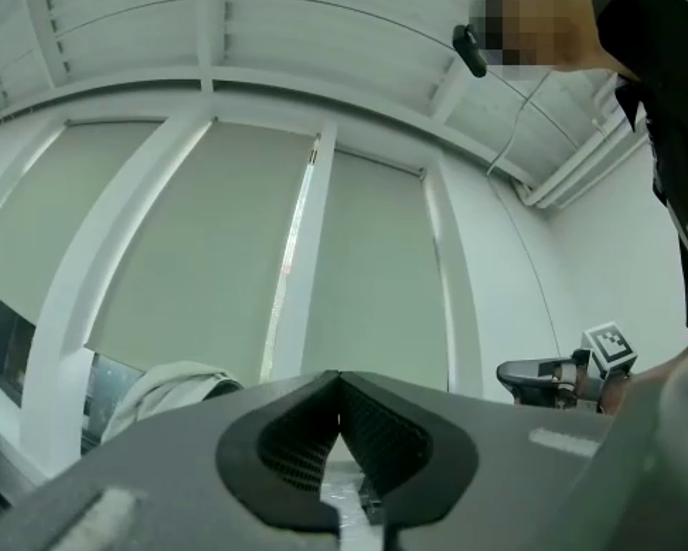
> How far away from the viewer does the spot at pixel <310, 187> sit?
about 912 millimeters
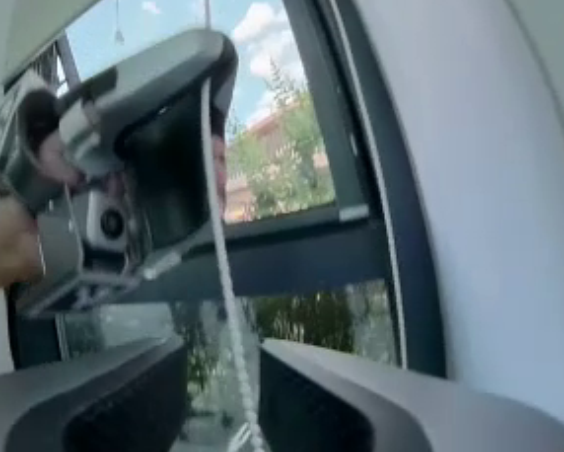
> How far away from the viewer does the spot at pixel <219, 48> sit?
about 129 millimeters
